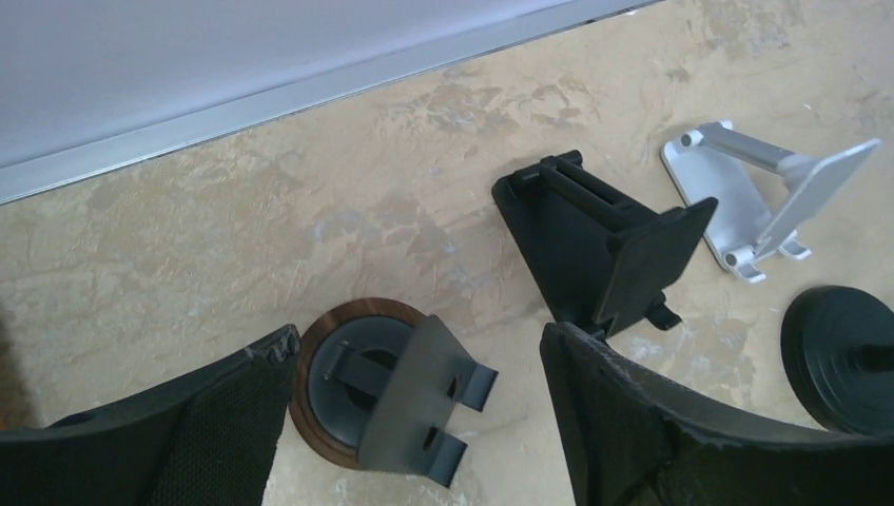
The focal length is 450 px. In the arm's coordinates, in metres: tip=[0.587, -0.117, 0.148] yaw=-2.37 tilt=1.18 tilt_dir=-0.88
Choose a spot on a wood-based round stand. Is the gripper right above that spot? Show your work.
Wood-based round stand: at (411, 406)
Where the gripper would land: (416, 348)
Error right in the image ≈ 0.002 m
Error up in the image ≈ -0.020 m
Image right, in the arm's axes = (cos(yaw), sin(yaw)) = (cos(-2.37), sin(-2.37)) = (-0.717, -0.697)
Image up, in the arm's axes = (-sin(yaw), cos(yaw)) = (0.697, -0.717)
Move = error right × image right + error up × image up = 0.002 × (-0.717, -0.697) + (-0.020) × (0.697, -0.717) = (-0.015, 0.013) m
Target = tip + move = (0.587, -0.117) + (-0.015, 0.013) = (0.572, -0.104) m
Distance to move = √((-0.015)² + 0.013²) = 0.01985 m
Lined up (within 0.02 m)? 0.01985 < 0.02, so yes
